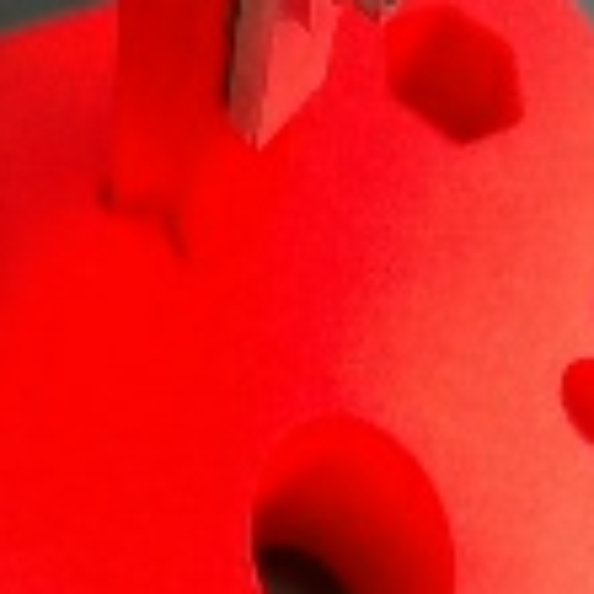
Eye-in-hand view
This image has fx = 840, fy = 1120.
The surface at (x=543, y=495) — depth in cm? Roughly 16.7 cm.
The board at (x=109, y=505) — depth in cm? Roughly 14.7 cm.
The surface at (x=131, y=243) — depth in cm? Roughly 17.0 cm.
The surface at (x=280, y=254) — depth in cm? Roughly 17.7 cm.
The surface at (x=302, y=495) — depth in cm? Roughly 18.2 cm.
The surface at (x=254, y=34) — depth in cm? Roughly 12.1 cm.
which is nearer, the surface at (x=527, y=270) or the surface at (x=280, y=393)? The surface at (x=280, y=393).
